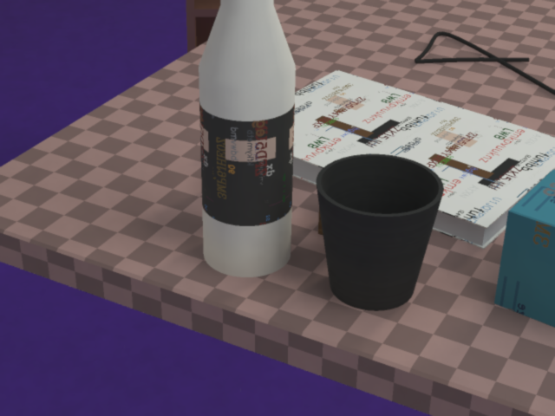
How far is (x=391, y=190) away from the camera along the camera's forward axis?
0.67 meters

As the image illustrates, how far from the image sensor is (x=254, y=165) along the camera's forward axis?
0.63 meters

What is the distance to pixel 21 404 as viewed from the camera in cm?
190.3

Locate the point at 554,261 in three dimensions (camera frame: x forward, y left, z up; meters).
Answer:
(0.613, -0.167, -0.032)

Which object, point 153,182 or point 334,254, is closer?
point 334,254

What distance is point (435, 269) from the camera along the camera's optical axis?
68.7 cm

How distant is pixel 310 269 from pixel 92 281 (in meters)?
0.15

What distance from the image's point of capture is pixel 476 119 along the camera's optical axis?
84.8 centimetres

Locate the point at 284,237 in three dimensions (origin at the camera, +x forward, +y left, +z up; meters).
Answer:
(0.676, -0.004, -0.020)

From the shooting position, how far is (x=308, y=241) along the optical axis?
715 millimetres

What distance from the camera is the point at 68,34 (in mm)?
3513

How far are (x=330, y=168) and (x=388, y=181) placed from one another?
4.3 centimetres

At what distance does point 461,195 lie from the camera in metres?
0.74

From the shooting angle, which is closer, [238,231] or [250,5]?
[250,5]

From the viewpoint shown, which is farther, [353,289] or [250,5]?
[353,289]

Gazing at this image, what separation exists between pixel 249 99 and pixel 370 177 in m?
0.11

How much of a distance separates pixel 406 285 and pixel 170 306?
0.16 meters
